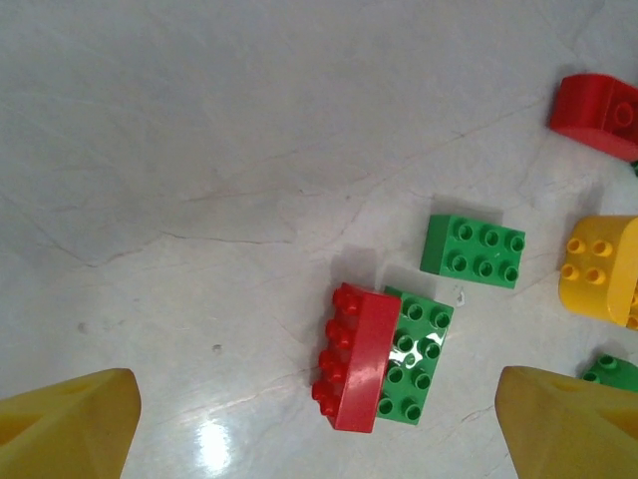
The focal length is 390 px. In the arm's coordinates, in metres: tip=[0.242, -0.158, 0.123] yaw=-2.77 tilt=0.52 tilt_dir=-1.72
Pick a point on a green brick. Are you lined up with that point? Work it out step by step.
Green brick: pixel (612, 371)
Going straight down, the gripper lands at: (256, 310)
Offset right in the picture ≈ 0.218 m
Offset up in the picture ≈ -0.049 m
Picture right, in the arm's axes = (cos(yaw), sin(yaw)) = (cos(-2.77), sin(-2.77)) = (-0.932, -0.363)
Picture up, in the arm's axes = (-sin(yaw), cos(yaw)) = (0.363, -0.932)
Move = offset right × picture right + offset up × picture up = 0.218 × (-0.932, -0.363) + (-0.049) × (0.363, -0.932) = (-0.221, -0.033) m
Target = tip + move = (0.242, -0.158) + (-0.221, -0.033) = (0.021, -0.191) m
Length of the move = √((-0.221)² + (-0.033)²) = 0.223 m
Lined up (within 0.02 m)? 0.223 ≥ 0.02, so no
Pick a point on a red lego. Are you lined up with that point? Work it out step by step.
Red lego: pixel (360, 331)
Going straight down, the gripper lands at: (256, 310)
Offset right in the picture ≈ 0.042 m
Offset up in the picture ≈ -0.007 m
Picture right, in the arm's axes = (cos(yaw), sin(yaw)) = (cos(-2.77), sin(-2.77)) = (-0.932, -0.363)
Picture up, in the arm's axes = (-sin(yaw), cos(yaw)) = (0.363, -0.932)
Move = offset right × picture right + offset up × picture up = 0.042 × (-0.932, -0.363) + (-0.007) × (0.363, -0.932) = (-0.042, -0.009) m
Target = tip + move = (0.242, -0.158) + (-0.042, -0.009) = (0.200, -0.167) m
Length of the move = √((-0.042)² + (-0.009)²) = 0.043 m
Lined up (within 0.02 m)? 0.043 ≥ 0.02, so no
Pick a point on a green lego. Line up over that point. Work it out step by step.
Green lego: pixel (471, 249)
Going straight down, the gripper lands at: (256, 310)
Offset right in the picture ≈ 0.108 m
Offset up in the picture ≈ 0.029 m
Picture right, in the arm's axes = (cos(yaw), sin(yaw)) = (cos(-2.77), sin(-2.77)) = (-0.932, -0.363)
Picture up, in the arm's axes = (-sin(yaw), cos(yaw)) = (0.363, -0.932)
Move = offset right × picture right + offset up × picture up = 0.108 × (-0.932, -0.363) + 0.029 × (0.363, -0.932) = (-0.090, -0.066) m
Target = tip + move = (0.242, -0.158) + (-0.090, -0.066) = (0.152, -0.224) m
Length of the move = √((-0.090)² + (-0.066)²) = 0.112 m
Lined up already (within 0.02 m)? 0.112 ≥ 0.02, so no
